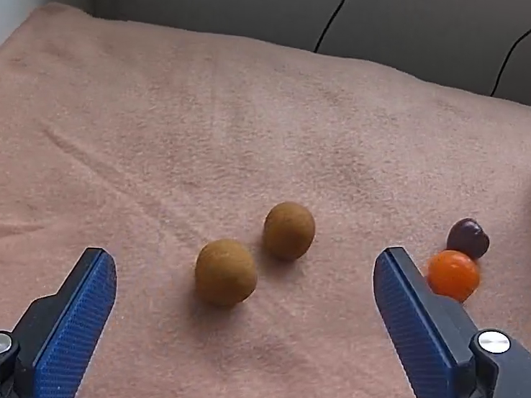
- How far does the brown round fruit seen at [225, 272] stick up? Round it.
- 1 in
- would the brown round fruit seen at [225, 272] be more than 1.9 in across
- no
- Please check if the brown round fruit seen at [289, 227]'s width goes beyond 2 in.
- no
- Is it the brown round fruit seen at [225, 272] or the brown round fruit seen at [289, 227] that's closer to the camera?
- the brown round fruit seen at [225, 272]
